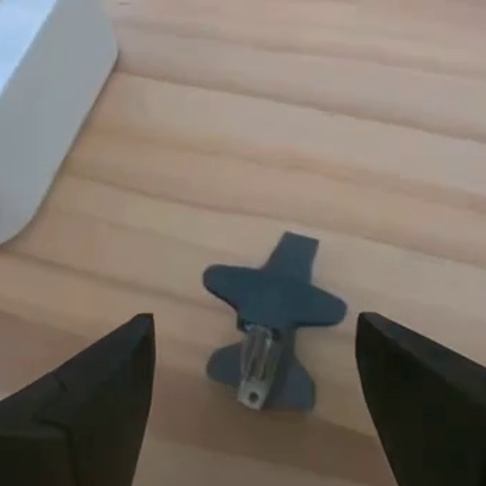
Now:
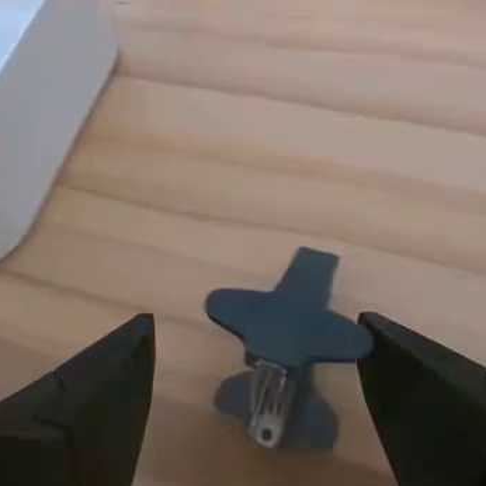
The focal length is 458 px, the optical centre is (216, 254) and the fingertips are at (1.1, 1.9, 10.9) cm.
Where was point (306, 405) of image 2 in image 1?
[290, 371]
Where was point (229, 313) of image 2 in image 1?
[224, 286]
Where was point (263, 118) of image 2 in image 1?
[253, 116]
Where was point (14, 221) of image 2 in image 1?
[21, 206]
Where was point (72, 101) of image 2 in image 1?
[78, 96]
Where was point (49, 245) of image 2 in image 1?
[55, 228]
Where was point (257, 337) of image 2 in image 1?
[248, 307]
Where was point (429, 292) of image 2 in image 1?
[401, 275]
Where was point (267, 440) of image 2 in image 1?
[254, 402]
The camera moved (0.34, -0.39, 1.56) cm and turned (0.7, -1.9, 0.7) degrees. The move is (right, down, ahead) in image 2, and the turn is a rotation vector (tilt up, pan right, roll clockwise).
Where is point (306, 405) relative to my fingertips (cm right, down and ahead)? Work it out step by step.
Match in image 1: (290, 371)
Lens distortion: small
Corrected for the turn = (290, 371) rotated by (-0.7, 1.9, -0.7) degrees = (307, 377)
Parallax in y = 377 - 405 = -28 px
Pixels from centre = 377 - 254 = 123 px
Depth = (focal length * move down - pixels from centre * move ahead) / parallax = (458 * (-0.39) - 123 * 1.56) / (-28) = (-178.62 - 191.88) / (-28) = -370.5 / (-28) = 13.2 cm
Right of the camera = (x - centre x) * depth / focal length = (306 - 216) * 13.2 / 458 = 2.6 cm
Down from the camera = (y - centre y) * depth / focal length = (405 - 254) * 13.2 / 458 = 4.4 cm
From the fingertips = (right, down, depth) - fingertips = (2.6, 4.4, 13.2) - (1.1, 1.9, 10.9) = (1.5, 2.5, 2.3) cm
Would closing now pinch that exact spot? no
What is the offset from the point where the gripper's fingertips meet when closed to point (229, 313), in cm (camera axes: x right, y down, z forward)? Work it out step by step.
Match in image 1: (224, 286)
Lens distortion: small
Corrected for the turn = (224, 286) rotated by (-0.7, 1.9, -0.7) degrees = (240, 291)
Parallax in y = 291 - 313 = -22 px
Pixels from centre = 291 - 254 = 37 px
Depth = (focal length * move down - pixels from centre * move ahead) / parallax = (458 * (-0.39) - 37 * 1.56) / (-22) = (-178.62 - 57.72) / (-22) = -236.34 / (-22) = 10.7 cm
Right of the camera = (x - centre x) * depth / focal length = (229 - 216) * 10.7 / 458 = 0.3 cm
Down from the camera = (y - centre y) * depth / focal length = (313 - 254) * 10.7 / 458 = 1.4 cm
From the fingertips = (right, down, depth) - fingertips = (0.3, 1.4, 10.7) - (1.1, 1.9, 10.9) = (-0.8, -0.5, -0.2) cm
Would closing now pinch that exact spot? yes
